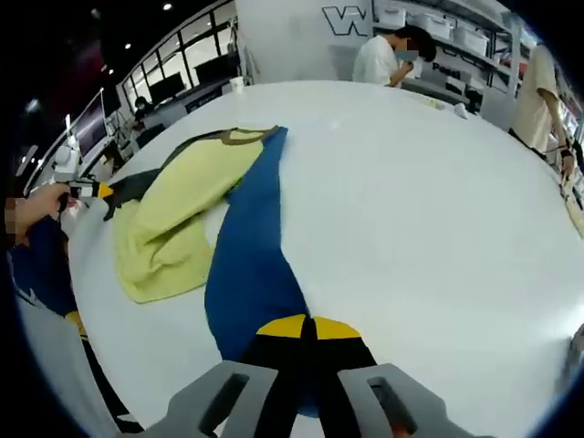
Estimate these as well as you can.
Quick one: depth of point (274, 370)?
Around 5.5 cm

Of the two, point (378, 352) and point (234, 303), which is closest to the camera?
Point (378, 352)

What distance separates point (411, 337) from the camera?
Around 11.3 cm

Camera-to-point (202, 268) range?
Around 16.7 cm

